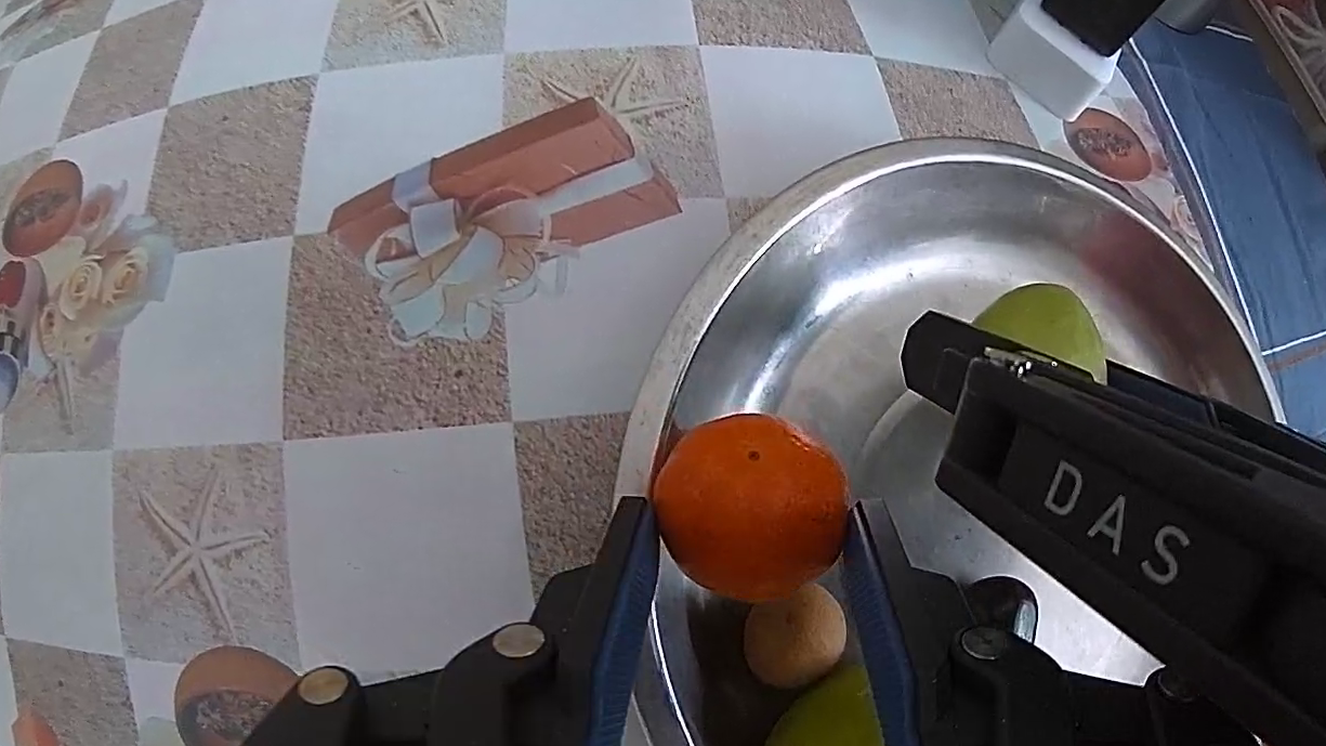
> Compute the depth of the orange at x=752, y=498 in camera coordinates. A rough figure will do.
4 in
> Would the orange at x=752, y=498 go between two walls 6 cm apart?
yes
